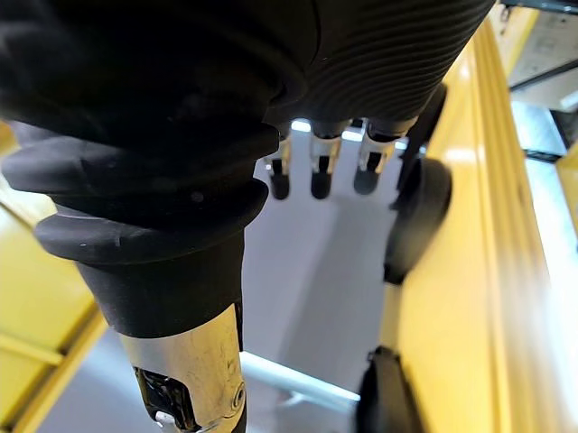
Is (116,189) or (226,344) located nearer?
(116,189)

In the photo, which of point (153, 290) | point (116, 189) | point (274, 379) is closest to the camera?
point (116, 189)

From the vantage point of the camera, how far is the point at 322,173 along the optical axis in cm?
18.1

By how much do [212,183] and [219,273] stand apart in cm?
3.0

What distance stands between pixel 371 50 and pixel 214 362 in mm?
108

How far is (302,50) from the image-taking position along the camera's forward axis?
2.43 inches

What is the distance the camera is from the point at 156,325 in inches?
3.28

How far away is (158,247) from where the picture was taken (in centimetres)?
6.4

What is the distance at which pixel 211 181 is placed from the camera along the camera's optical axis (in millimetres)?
64

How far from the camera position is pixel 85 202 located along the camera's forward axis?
0.189 ft

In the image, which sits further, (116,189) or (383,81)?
(383,81)

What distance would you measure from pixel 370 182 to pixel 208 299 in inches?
4.92

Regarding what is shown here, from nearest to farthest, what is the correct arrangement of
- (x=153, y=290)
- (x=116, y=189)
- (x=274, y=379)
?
(x=116, y=189), (x=153, y=290), (x=274, y=379)

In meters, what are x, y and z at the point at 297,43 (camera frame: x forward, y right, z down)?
(0.060, 0.003, -0.040)

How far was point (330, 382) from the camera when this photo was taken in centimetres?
87.7

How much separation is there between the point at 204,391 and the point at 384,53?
11.5 cm

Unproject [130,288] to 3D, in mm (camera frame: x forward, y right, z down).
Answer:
(74, -42, 17)

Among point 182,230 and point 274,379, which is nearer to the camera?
point 182,230

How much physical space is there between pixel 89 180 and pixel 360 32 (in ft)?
0.222

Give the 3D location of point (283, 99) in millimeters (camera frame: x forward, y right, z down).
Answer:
(72, 0, -34)

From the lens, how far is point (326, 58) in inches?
2.76

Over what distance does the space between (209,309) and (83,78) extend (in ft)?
0.220

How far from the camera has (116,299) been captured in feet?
0.251
